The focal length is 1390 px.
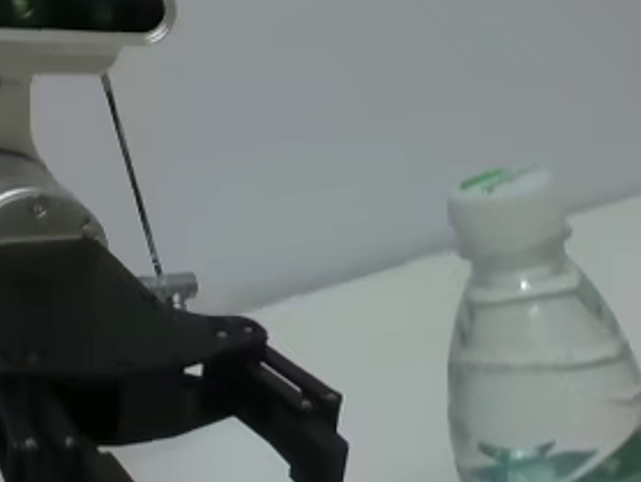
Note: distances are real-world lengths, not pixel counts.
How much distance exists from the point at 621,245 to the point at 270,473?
0.33 metres

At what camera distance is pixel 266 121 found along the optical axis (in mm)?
930

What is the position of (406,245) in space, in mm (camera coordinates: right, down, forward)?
(61, 3, 977)

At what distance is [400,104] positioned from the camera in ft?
3.12

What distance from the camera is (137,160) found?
915mm

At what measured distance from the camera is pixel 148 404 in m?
0.44

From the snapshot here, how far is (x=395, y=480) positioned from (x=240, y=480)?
85 mm

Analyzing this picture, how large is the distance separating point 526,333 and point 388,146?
0.57 m

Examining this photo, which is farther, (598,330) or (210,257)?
(210,257)

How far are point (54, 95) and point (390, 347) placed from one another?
0.27 metres

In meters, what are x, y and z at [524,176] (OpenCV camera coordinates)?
(0.057, -0.018, 0.390)

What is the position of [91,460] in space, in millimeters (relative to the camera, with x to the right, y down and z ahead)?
(-67, 64, 410)

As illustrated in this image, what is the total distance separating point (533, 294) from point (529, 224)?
0.02m

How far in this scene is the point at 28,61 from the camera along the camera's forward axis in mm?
472

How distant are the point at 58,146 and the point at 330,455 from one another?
503mm

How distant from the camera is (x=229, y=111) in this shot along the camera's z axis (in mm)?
922

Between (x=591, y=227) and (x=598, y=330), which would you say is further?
(x=591, y=227)

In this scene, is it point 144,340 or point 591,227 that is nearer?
point 144,340

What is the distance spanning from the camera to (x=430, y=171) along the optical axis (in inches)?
38.09

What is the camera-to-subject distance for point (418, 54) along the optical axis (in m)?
0.94

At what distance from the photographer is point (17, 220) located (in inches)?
18.55
